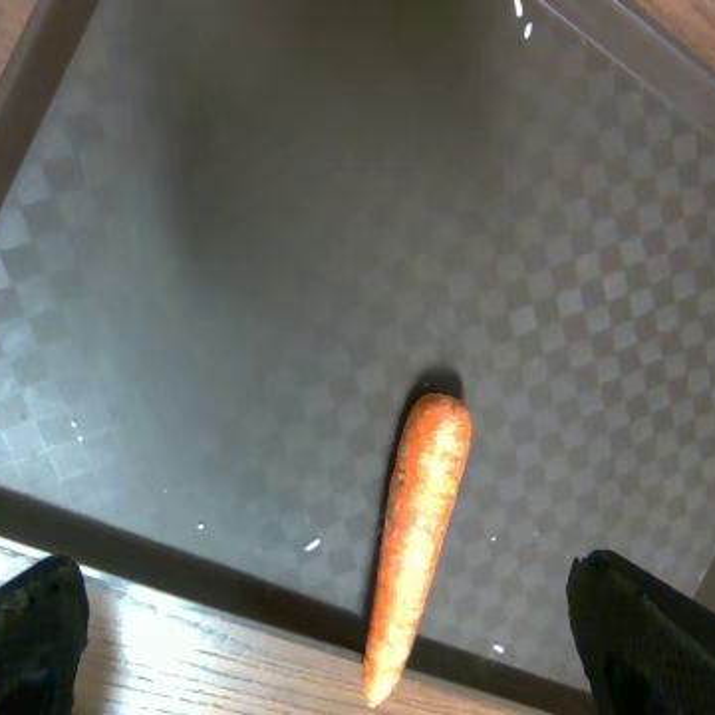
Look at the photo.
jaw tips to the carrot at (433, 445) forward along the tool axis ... 15.2cm.
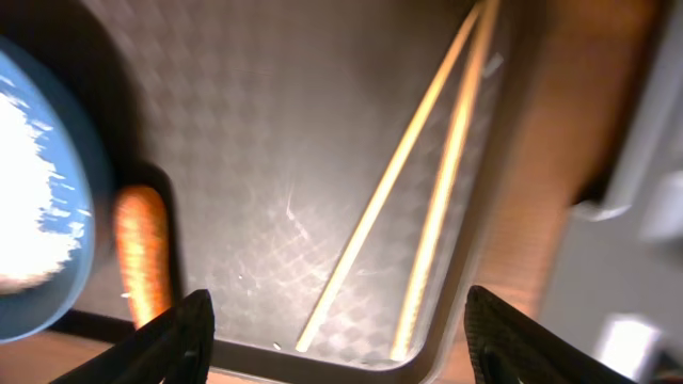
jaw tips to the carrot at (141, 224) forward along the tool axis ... 10.7cm.
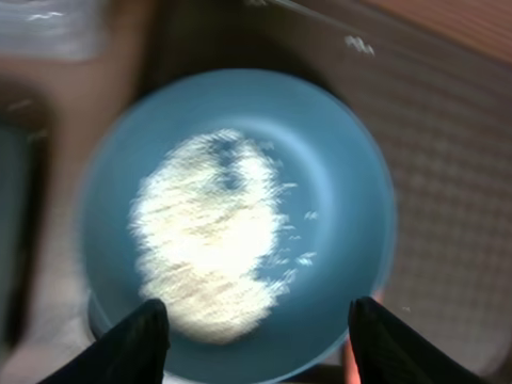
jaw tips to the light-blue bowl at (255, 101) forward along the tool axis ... 16.5cm.
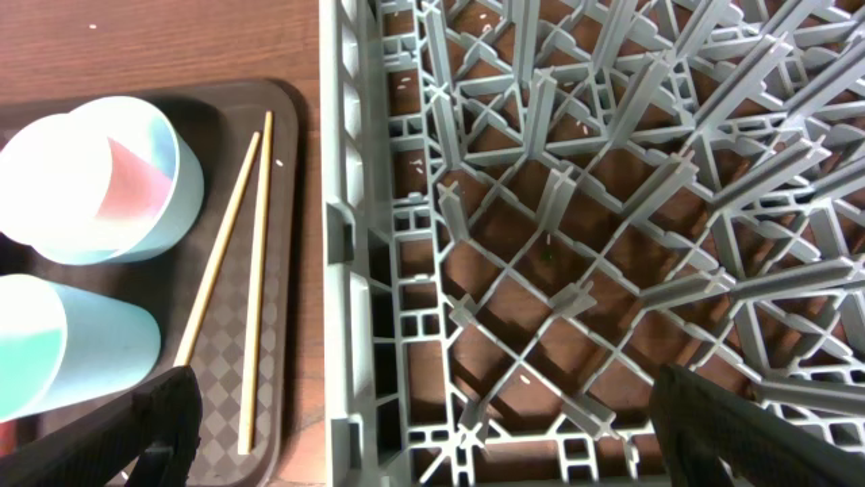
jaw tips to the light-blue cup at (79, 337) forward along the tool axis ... 12.0cm.
